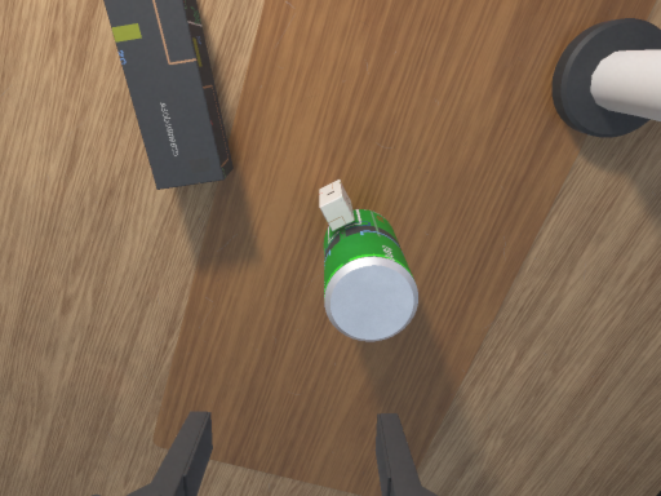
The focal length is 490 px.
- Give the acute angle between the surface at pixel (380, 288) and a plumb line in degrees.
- 90°
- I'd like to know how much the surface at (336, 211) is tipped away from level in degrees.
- 0°
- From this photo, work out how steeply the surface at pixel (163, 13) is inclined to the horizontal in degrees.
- 0°
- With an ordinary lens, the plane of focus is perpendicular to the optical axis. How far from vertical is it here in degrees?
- 69°
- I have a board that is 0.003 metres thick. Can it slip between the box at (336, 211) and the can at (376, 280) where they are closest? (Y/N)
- Y
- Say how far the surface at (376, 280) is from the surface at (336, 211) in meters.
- 0.076 metres
